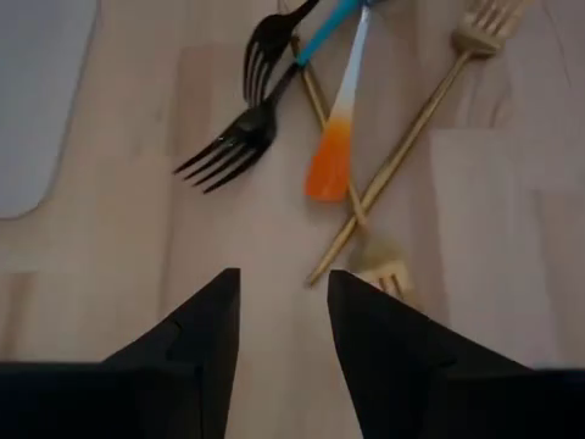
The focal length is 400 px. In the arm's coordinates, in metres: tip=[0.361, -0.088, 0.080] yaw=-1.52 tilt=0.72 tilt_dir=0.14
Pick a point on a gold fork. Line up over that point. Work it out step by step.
Gold fork: at (486, 29)
Where the gripper would land: (291, 327)
Gap right in the image ≈ 0.117 m
Gap up in the image ≈ 0.163 m
Image right, in the arm's axes = (cos(yaw), sin(yaw)) = (cos(-1.52), sin(-1.52)) = (0.051, -0.999)
Image up, in the arm's axes = (-sin(yaw), cos(yaw)) = (0.999, 0.051)
Move = gap right × image right + gap up × image up = 0.117 × (0.051, -0.999) + 0.163 × (0.999, 0.051) = (0.169, -0.109) m
Target = tip + move = (0.361, -0.088) + (0.169, -0.109) = (0.530, -0.197) m
Length of the move = √(0.169² + (-0.109)²) = 0.201 m
Lined up before moving (within 0.02 m)? 0.201 ≥ 0.02, so no
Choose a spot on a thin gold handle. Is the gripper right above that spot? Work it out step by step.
Thin gold handle: at (394, 160)
Where the gripper would land: (291, 327)
Gap right in the image ≈ 0.055 m
Gap up in the image ≈ 0.082 m
Image right, in the arm's axes = (cos(yaw), sin(yaw)) = (cos(-1.52), sin(-1.52)) = (0.051, -0.999)
Image up, in the arm's axes = (-sin(yaw), cos(yaw)) = (0.999, 0.051)
Move = gap right × image right + gap up × image up = 0.055 × (0.051, -0.999) + 0.082 × (0.999, 0.051) = (0.085, -0.051) m
Target = tip + move = (0.361, -0.088) + (0.085, -0.051) = (0.446, -0.139) m
Length of the move = √(0.085² + (-0.051)²) = 0.099 m
Lined up (within 0.02 m)? 0.099 ≥ 0.02, so no
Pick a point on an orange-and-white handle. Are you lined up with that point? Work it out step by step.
Orange-and-white handle: at (329, 171)
Where the gripper would land: (291, 327)
Gap right in the image ≈ 0.021 m
Gap up in the image ≈ 0.071 m
Image right, in the arm's axes = (cos(yaw), sin(yaw)) = (cos(-1.52), sin(-1.52)) = (0.051, -0.999)
Image up, in the arm's axes = (-sin(yaw), cos(yaw)) = (0.999, 0.051)
Move = gap right × image right + gap up × image up = 0.021 × (0.051, -0.999) + 0.071 × (0.999, 0.051) = (0.072, -0.017) m
Target = tip + move = (0.361, -0.088) + (0.072, -0.017) = (0.433, -0.105) m
Length of the move = √(0.072² + (-0.017)²) = 0.074 m
Lined up (within 0.02 m)? 0.074 ≥ 0.02, so no
